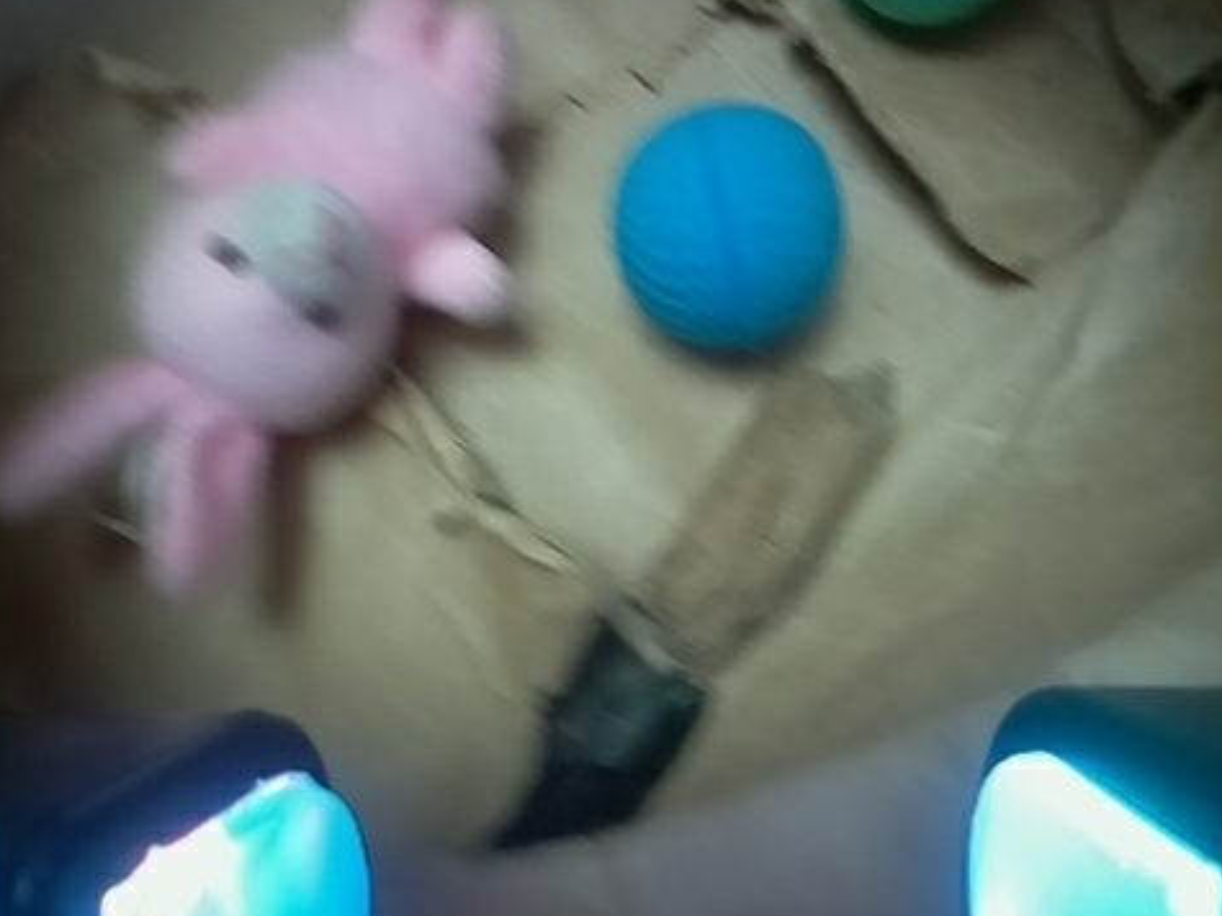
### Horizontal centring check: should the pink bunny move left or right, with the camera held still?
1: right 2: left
1

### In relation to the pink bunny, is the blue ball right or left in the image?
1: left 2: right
2

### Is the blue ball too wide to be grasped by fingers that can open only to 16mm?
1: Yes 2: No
1

